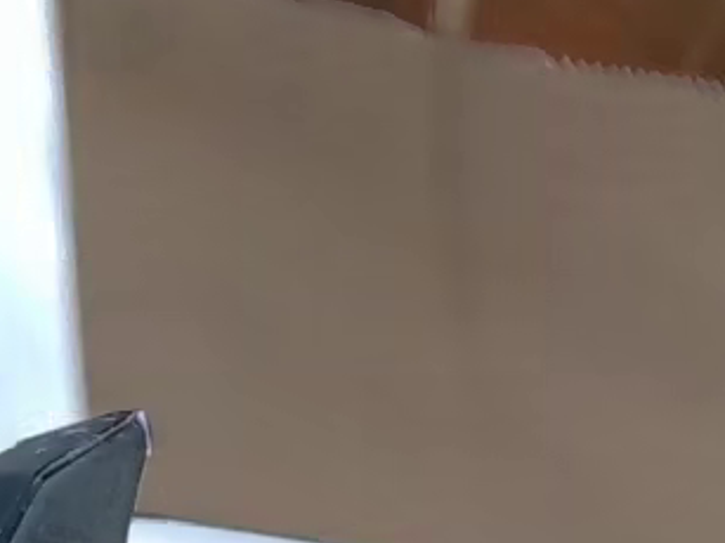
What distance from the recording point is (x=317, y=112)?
6.41 inches

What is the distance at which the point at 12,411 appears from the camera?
25.2cm

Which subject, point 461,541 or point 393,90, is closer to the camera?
point 393,90

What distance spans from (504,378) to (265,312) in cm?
5.2

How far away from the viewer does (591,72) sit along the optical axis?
0.15m

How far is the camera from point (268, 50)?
0.513 feet

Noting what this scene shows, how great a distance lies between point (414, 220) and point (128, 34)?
0.06 meters

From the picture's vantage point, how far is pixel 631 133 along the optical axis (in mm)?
159

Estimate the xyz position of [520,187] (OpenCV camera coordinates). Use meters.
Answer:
(0.028, -0.015, 0.167)

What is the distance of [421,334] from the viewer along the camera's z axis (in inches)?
7.47

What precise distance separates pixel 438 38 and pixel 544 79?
0.74 inches

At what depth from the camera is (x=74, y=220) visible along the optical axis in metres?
0.18

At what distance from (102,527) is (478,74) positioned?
0.10 meters

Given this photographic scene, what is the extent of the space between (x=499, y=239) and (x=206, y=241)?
0.184 feet

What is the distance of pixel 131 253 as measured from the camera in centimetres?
18.5

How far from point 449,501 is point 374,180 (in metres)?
0.09

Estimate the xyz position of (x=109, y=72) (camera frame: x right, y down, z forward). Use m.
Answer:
(-0.043, -0.034, 0.161)

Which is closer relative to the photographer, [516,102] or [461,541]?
[516,102]

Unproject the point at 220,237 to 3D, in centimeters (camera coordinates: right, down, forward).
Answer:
(-2.7, -0.6, 18.1)

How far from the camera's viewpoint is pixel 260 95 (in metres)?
0.16
